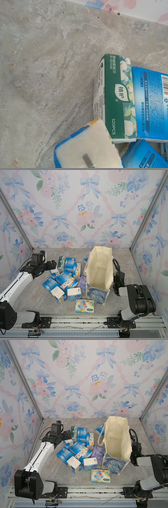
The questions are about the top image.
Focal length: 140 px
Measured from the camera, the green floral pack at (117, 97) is 214 millimetres away.
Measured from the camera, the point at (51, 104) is 291 millimetres away.
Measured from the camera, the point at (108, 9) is 430 millimetres away.
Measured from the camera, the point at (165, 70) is 357 millimetres away.
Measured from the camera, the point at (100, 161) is 139 millimetres away.
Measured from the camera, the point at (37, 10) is 378 millimetres away.
